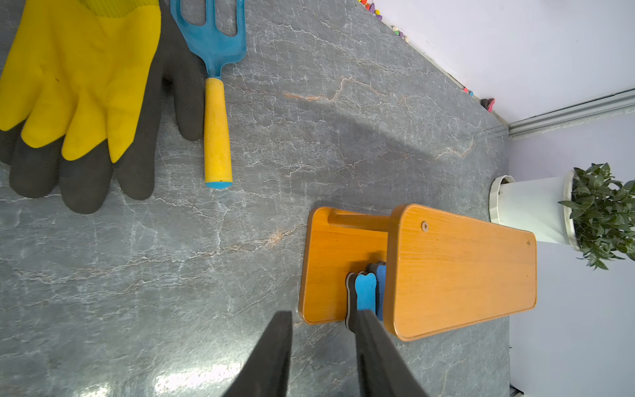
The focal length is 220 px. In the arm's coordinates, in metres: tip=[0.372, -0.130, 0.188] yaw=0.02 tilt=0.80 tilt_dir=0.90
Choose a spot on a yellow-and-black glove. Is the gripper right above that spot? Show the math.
Yellow-and-black glove: at (93, 54)
Spot straight below the gripper: (232, 263)
Offset right in the picture ≈ -0.113 m
Offset up in the picture ≈ 0.159 m
Picture right, in the arm's axes = (cos(yaw), sin(yaw)) = (cos(0.02), sin(0.02)) = (1.000, 0.020)
Picture up, in the arm's axes = (-sin(yaw), cos(yaw)) = (-0.020, 1.000)
Move = offset right × picture right + offset up × picture up = -0.113 × (1.000, 0.020) + 0.159 × (-0.020, 1.000) = (-0.116, 0.157) m
Target = tip + move = (0.372, -0.130) + (-0.116, 0.157) = (0.256, 0.027) m
Length of the move = √((-0.116)² + 0.157²) = 0.195 m
Lined up (within 0.02 m)? 0.195 ≥ 0.02, so no
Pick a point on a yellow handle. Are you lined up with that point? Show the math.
Yellow handle: at (219, 179)
Spot straight below the gripper: (232, 263)
Offset right in the picture ≈ -0.020 m
Offset up in the picture ≈ 0.078 m
Picture right, in the arm's axes = (cos(yaw), sin(yaw)) = (cos(0.02), sin(0.02)) = (1.000, 0.020)
Picture up, in the arm's axes = (-sin(yaw), cos(yaw)) = (-0.020, 1.000)
Move = offset right × picture right + offset up × picture up = -0.020 × (1.000, 0.020) + 0.078 × (-0.020, 1.000) = (-0.022, 0.078) m
Target = tip + move = (0.372, -0.130) + (-0.022, 0.078) = (0.350, -0.052) m
Length of the move = √((-0.022)² + 0.078²) = 0.081 m
Lined up (within 0.02 m)? 0.081 ≥ 0.02, so no
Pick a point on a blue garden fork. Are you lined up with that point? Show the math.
Blue garden fork: at (221, 50)
Spot straight below the gripper: (232, 263)
Offset right in the picture ≈ -0.023 m
Offset up in the picture ≈ 0.208 m
Picture right, in the arm's axes = (cos(yaw), sin(yaw)) = (cos(0.02), sin(0.02)) = (1.000, 0.020)
Picture up, in the arm's axes = (-sin(yaw), cos(yaw)) = (-0.020, 1.000)
Move = offset right × picture right + offset up × picture up = -0.023 × (1.000, 0.020) + 0.208 × (-0.020, 1.000) = (-0.027, 0.208) m
Target = tip + move = (0.372, -0.130) + (-0.027, 0.208) = (0.345, 0.078) m
Length of the move = √((-0.027)² + 0.208²) = 0.210 m
Lined up (within 0.02 m)? 0.210 ≥ 0.02, so no
